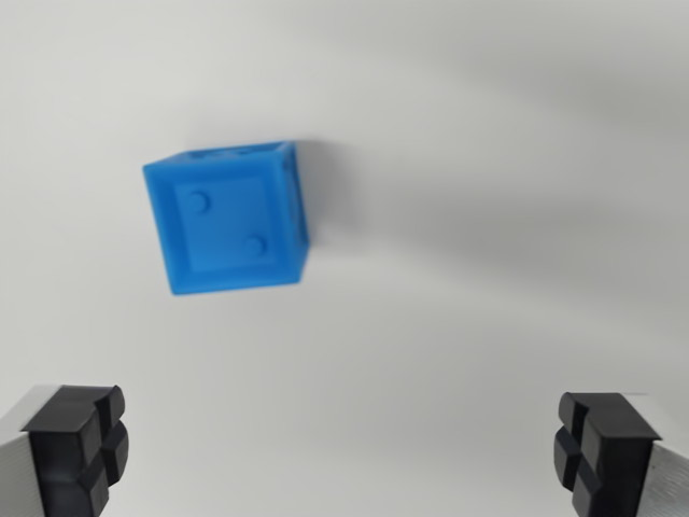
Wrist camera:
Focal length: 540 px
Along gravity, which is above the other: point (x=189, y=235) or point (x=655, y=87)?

It's point (x=189, y=235).

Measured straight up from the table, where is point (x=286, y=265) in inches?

It's 2.0 in up.

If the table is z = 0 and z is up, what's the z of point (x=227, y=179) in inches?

Its height is 1.9 in.

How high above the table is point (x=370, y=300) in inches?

Its height is 0.0 in.

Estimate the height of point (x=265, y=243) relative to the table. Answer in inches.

Its height is 2.0 in.

